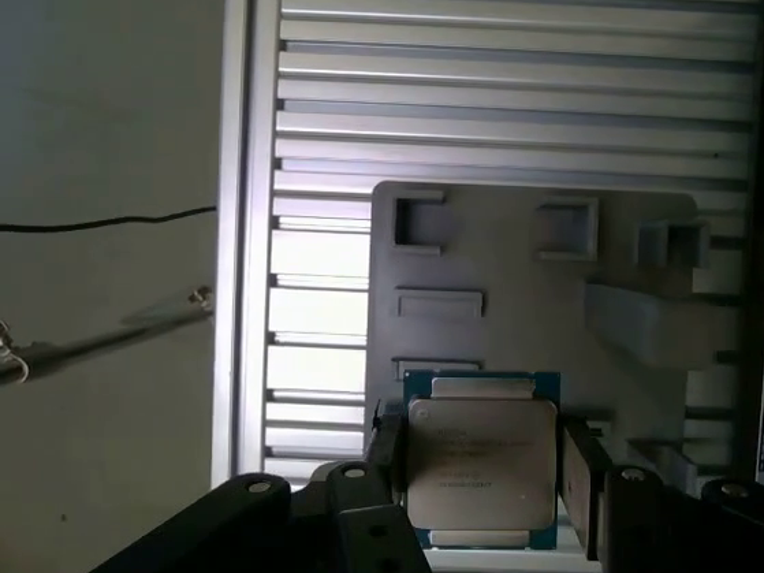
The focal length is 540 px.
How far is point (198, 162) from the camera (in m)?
1.207
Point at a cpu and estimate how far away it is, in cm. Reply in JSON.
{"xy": [481, 460], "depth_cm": 15.5}
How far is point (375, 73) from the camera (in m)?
0.363
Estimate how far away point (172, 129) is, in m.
1.203
